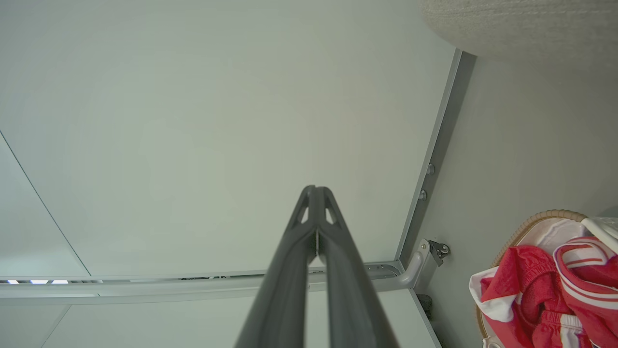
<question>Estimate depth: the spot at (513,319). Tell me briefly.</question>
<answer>Close to 31.4 cm.</answer>
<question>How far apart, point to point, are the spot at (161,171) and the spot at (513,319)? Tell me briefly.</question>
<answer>Approximately 79.5 cm.</answer>
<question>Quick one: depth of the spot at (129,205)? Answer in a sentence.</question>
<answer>I'd say 68.0 cm.</answer>
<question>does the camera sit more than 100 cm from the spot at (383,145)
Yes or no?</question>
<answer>no</answer>
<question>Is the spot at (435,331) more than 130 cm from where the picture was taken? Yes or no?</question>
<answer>no</answer>
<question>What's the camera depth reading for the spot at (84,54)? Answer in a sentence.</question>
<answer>It's about 48.8 cm away.</answer>
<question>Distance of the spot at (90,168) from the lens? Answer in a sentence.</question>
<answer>It's roughly 61.0 cm from the lens.</answer>
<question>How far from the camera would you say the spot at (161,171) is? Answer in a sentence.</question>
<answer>The camera is 64.2 cm from the spot at (161,171).</answer>
